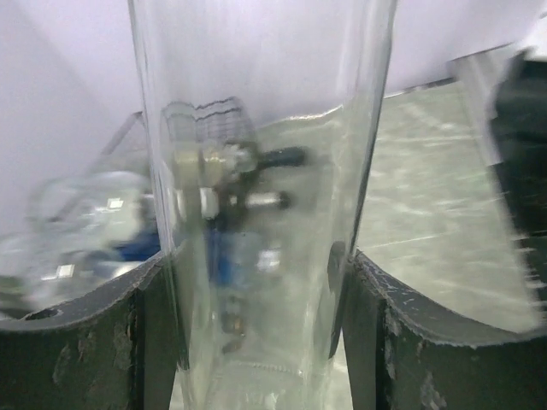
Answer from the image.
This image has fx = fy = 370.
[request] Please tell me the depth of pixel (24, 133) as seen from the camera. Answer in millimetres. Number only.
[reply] 647
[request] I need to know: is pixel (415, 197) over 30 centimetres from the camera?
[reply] Yes.
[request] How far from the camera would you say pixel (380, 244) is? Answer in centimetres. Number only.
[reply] 46.1
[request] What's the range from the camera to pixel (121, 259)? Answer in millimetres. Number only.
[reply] 392
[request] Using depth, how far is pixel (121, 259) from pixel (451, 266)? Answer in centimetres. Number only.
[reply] 36.1
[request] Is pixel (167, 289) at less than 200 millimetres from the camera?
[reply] Yes.
